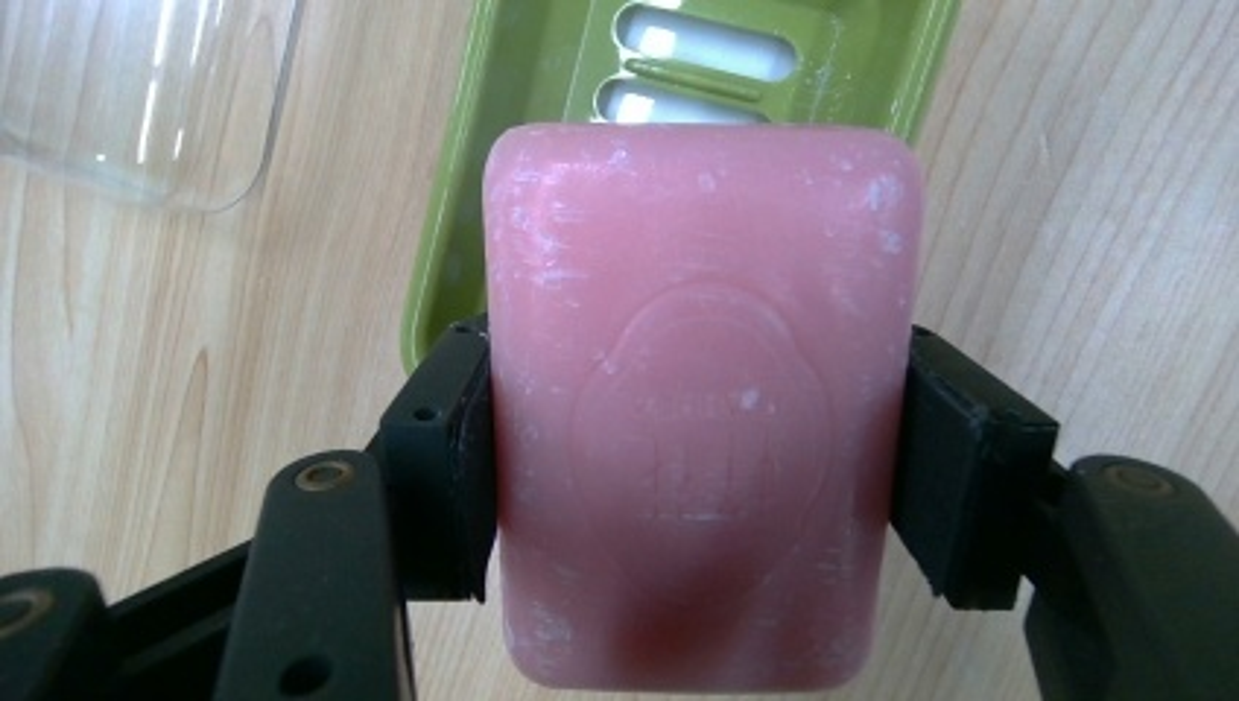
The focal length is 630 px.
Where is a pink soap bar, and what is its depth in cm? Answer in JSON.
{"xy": [702, 246], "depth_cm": 7.6}
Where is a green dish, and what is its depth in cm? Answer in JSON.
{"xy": [571, 59], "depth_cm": 15.0}
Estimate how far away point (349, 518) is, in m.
0.06
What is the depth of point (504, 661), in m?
0.19
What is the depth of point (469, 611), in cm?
18.7
